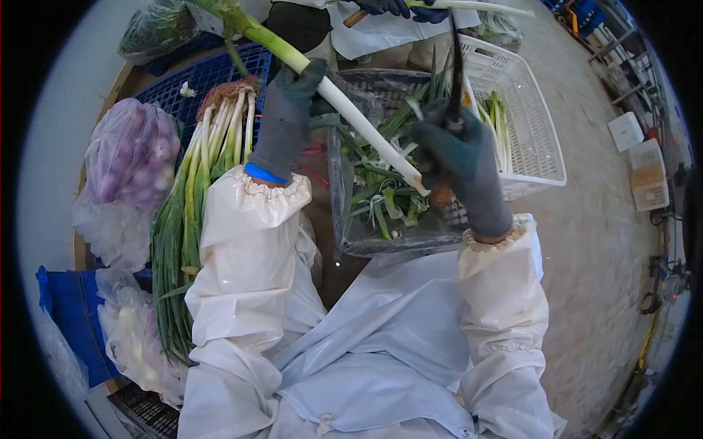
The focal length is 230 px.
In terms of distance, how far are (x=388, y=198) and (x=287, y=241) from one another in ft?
1.50

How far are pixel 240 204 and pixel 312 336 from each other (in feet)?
0.91

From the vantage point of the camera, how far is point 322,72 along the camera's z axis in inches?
8.49

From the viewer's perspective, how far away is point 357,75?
52.4 centimetres

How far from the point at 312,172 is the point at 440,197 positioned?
2.102ft

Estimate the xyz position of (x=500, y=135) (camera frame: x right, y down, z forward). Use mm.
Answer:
(628, -382, 795)

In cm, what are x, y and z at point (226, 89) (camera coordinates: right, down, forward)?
(-44.4, -44.6, 56.2)

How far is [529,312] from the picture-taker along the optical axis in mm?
227

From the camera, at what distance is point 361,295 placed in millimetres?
474

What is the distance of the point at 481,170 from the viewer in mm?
189

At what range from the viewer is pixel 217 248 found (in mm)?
212

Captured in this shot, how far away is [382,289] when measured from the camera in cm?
50.3

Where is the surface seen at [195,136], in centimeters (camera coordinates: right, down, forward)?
(-54.8, -28.9, 57.3)

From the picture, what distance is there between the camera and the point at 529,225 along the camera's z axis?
19.9 centimetres

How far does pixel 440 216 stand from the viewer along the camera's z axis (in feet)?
2.00
